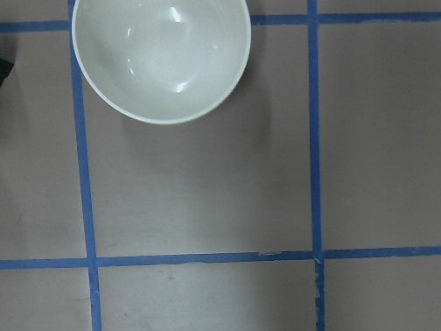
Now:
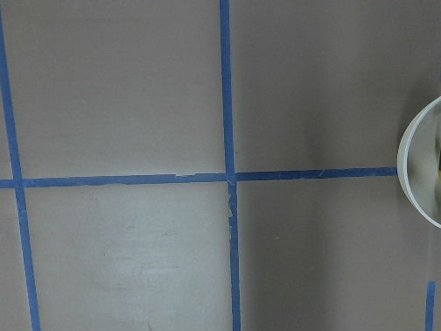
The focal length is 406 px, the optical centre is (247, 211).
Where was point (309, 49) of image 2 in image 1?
[404, 121]
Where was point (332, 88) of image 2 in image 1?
[429, 161]
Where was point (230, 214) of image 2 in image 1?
[317, 295]
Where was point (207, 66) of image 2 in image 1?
[296, 140]
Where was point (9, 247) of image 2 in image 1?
[78, 330]
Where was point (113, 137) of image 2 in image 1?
[194, 213]
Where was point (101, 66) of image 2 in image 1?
[184, 141]
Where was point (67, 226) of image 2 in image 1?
[142, 307]
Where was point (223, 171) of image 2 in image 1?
[310, 249]
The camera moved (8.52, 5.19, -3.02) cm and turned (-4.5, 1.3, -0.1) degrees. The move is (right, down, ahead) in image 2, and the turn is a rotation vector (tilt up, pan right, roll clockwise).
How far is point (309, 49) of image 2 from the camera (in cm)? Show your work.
In image 1: (404, 121)
Lens distortion: small
Without the rotation = (404, 121) rotated by (4.5, -1.3, 0.1) degrees = (397, 88)
Disparity in x = 397 - 309 = 88 px
Pixels from centre = 397 - 247 = 150 px
Depth = (focal length × move right - pixels from centre × move ahead) / disparity = (406 × 8.52 - 150 × (-3.02)) / 88 = (3459.12 - (-453)) / 88 = 3912.12 / 88 = 44.5 cm
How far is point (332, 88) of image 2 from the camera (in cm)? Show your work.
In image 1: (429, 161)
Lens distortion: small
Without the rotation = (429, 161) rotated by (4.5, -1.3, 0.1) degrees = (420, 129)
Disparity in x = 420 - 332 = 88 px
Pixels from centre = 420 - 247 = 173 px
Depth = (focal length × move right - pixels from centre × move ahead) / disparity = (406 × 8.52 - 173 × (-3.02)) / 88 = (3459.12 - (-522.46)) / 88 = 3981.58 / 88 = 45.2 cm
